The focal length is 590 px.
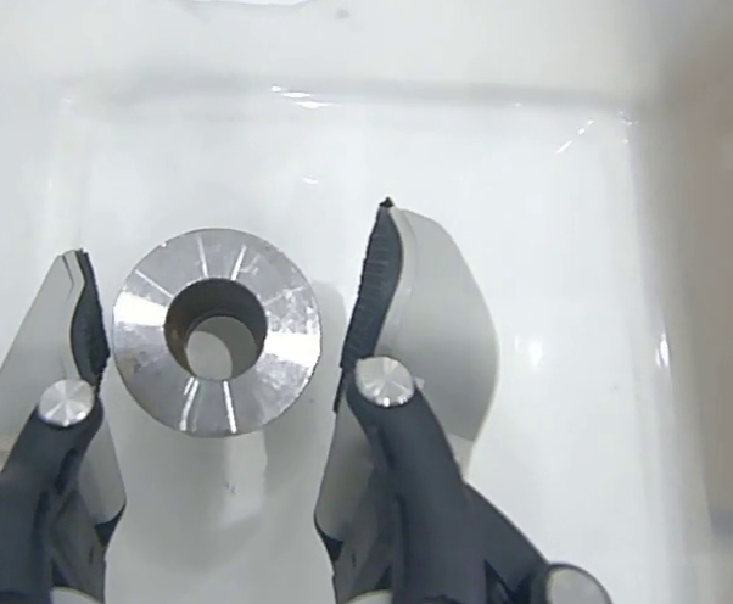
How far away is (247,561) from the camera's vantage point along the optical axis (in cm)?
14.6

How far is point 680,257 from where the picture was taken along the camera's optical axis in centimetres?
17.3

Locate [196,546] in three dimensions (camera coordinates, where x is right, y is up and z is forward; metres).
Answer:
(-0.042, -0.061, 0.144)

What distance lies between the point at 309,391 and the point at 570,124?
11.1 centimetres

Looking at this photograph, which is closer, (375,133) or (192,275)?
(192,275)

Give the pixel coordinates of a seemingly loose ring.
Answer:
(284, 339)

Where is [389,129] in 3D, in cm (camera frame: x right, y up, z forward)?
(0.6, 5.1, 17.2)

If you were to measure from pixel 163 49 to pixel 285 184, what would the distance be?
50 mm

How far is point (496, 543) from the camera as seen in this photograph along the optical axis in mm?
84

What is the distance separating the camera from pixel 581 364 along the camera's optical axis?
0.564ft

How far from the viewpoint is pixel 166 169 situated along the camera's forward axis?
0.514 feet

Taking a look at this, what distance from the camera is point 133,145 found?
15.6 centimetres

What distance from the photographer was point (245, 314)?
114mm

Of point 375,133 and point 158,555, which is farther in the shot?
point 375,133

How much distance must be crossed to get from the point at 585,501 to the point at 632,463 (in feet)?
0.06

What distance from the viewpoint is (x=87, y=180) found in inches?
5.96

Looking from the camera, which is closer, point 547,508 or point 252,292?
point 252,292

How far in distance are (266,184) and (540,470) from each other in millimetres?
106
